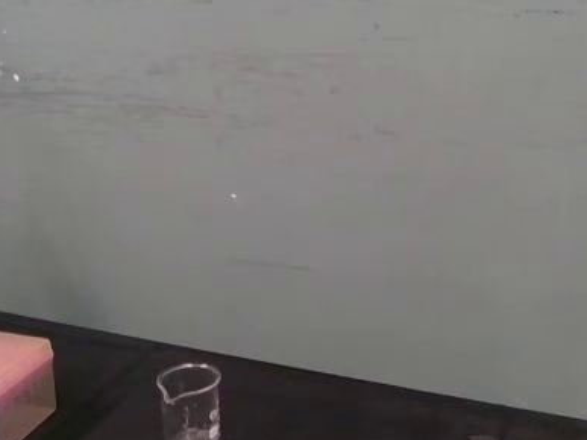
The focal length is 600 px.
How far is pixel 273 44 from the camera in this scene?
2.318 ft

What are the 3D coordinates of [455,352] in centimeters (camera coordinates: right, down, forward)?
(20.1, 16.5, 72.6)

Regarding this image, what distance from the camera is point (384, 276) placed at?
0.734 meters

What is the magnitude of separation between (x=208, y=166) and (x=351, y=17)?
0.843 ft

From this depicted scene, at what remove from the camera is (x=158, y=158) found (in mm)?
802

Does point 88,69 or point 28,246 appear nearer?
point 88,69

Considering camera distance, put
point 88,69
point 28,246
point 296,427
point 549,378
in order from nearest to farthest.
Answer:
1. point 296,427
2. point 549,378
3. point 88,69
4. point 28,246

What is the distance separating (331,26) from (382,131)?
130mm

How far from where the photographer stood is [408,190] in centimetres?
69.6

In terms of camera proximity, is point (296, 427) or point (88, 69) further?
point (88, 69)

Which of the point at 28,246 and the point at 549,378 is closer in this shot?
the point at 549,378

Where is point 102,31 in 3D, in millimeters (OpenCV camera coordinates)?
(-242, -240, 778)

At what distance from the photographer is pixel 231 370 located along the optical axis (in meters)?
0.474

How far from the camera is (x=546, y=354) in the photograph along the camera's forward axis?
68.6cm

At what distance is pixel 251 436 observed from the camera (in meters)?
0.395

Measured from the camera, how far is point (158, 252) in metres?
0.845

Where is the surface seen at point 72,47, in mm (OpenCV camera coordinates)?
(-289, -225, 800)

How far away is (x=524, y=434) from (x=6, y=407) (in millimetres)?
340

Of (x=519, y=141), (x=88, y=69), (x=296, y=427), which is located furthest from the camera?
(x=88, y=69)

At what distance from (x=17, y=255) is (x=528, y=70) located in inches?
30.61

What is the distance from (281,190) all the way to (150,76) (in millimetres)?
220

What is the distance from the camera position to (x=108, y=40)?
779 mm

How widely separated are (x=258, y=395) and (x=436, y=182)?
35.2 cm
